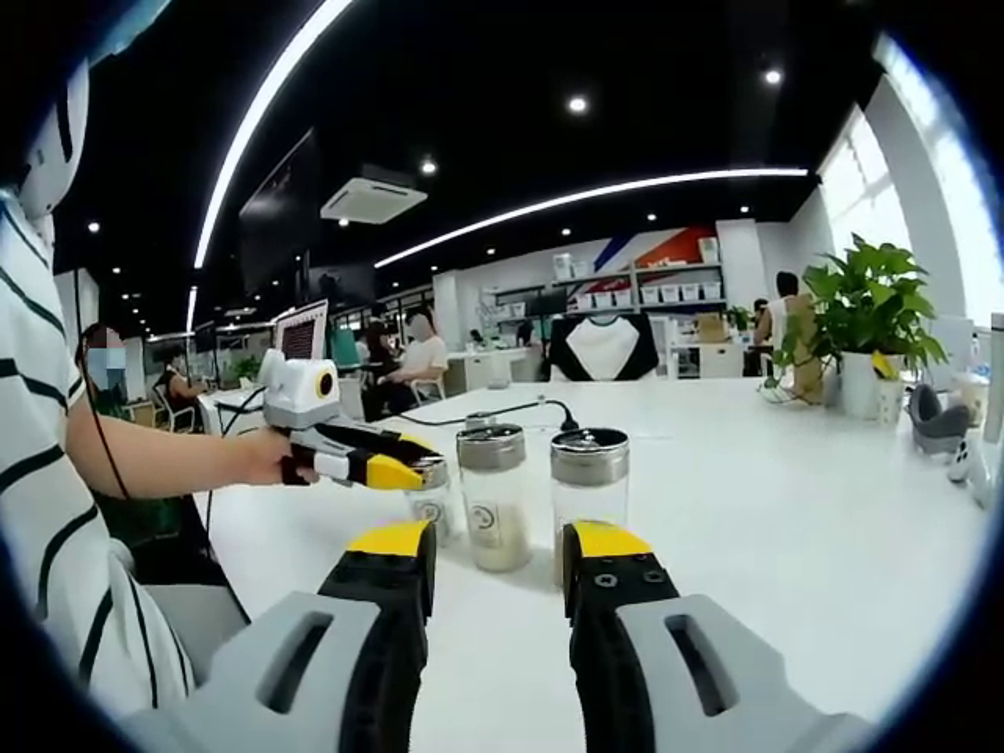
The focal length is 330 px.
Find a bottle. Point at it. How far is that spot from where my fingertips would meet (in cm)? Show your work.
Where the fingertips would meet: pixel (525, 511), depth ~ 12.8 cm
Bottle: pixel (490, 451), depth ~ 23.7 cm
Forward = object depth - fingertip depth = 23.7 - 12.8 = 10.9 cm
Right of the fingertips ~ -1.7 cm
Down from the fingertips ~ -0.1 cm
Total distance = sqrt(forward**2 + right**2 + down**2) = sqrt(10.9**2 + (-1.7)**2 + (-0.1)**2) = 11.0 cm
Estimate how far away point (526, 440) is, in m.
0.609
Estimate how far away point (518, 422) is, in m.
0.744
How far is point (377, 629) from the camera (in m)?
0.050
